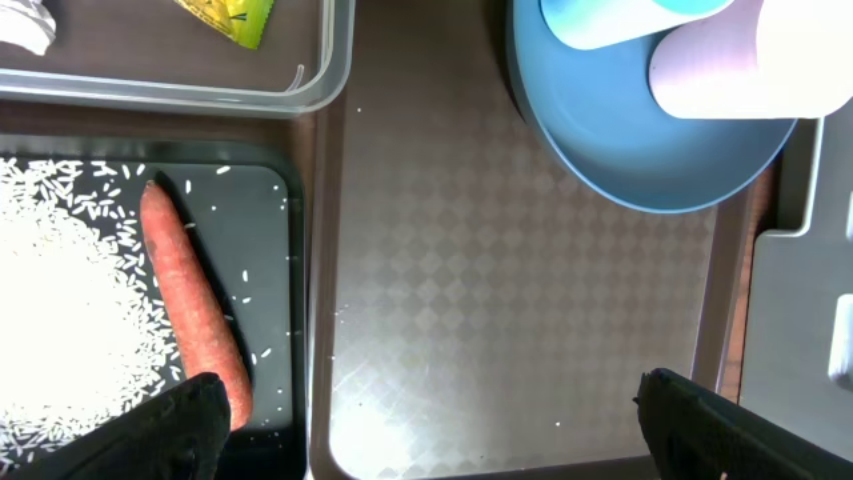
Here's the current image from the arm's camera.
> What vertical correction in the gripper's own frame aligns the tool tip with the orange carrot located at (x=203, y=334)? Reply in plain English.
In the gripper's own frame, the vertical correction needed to align with the orange carrot located at (x=203, y=334) is 65 millimeters down.
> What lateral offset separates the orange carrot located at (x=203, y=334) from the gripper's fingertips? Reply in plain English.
The horizontal offset in the image from the tool tip to the orange carrot located at (x=203, y=334) is 113 millimeters left.
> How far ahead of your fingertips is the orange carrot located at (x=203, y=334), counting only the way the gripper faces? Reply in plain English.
Along where the gripper points, the separation between its tips and the orange carrot located at (x=203, y=334) is 103 millimeters.
